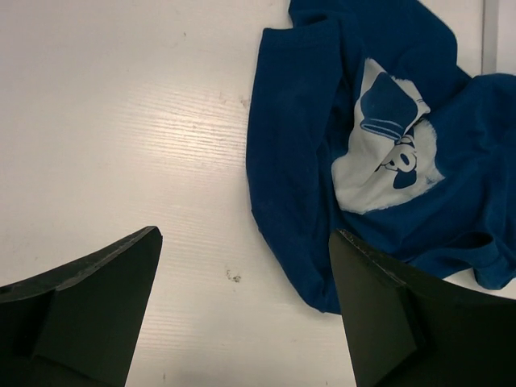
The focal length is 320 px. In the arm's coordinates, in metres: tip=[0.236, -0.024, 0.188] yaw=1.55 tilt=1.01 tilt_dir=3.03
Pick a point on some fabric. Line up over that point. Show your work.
Fabric: pixel (379, 143)
Where the gripper would land: (226, 236)
Error right in the image ≈ 0.142 m
Error up in the image ≈ 0.088 m
Image right, in the arm's axes = (cos(yaw), sin(yaw)) = (cos(1.55), sin(1.55)) = (0.021, 1.000)
Image up, in the arm's axes = (-sin(yaw), cos(yaw)) = (-1.000, 0.021)
Move = error right * image right + error up * image up = 0.142 * (0.021, 1.000) + 0.088 * (-1.000, 0.021) = (-0.085, 0.144) m
Goal = tip + move = (0.236, -0.024) + (-0.085, 0.144) = (0.151, 0.120) m
Length of the move = sqrt((-0.085)^2 + 0.144^2) = 0.167 m
Lined up before moving (within 0.02 m)? 0.167 >= 0.02, so no
